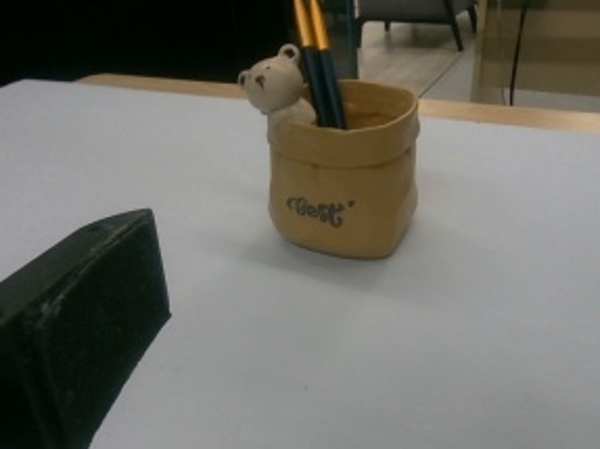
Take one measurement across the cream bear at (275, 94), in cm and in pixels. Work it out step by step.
Physical size ≈ 3.0 cm
Edge pixels: (266, 58), (283, 123)
Size in the image = √((283 − 266)² + (123 − 58)²) = 67 px
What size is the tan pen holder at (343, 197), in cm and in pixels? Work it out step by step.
Physical size ≈ 9.9 cm
Edge pixels: (344, 82), (344, 255)
Size in the image = 255 − 82 = 173 px
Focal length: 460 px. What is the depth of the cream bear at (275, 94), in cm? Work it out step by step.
Distance = focal length × physical size ÷ size in the image = 460 × 3.0 ÷ 67 = 20.6 cm
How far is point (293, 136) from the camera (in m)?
0.22
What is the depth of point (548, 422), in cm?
16.3
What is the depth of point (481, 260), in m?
0.24
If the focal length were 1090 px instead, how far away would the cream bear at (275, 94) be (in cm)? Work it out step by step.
Distance = focal length × physical size ÷ size in the image = 1090 × 3.0 ÷ 67 = 48.8 cm
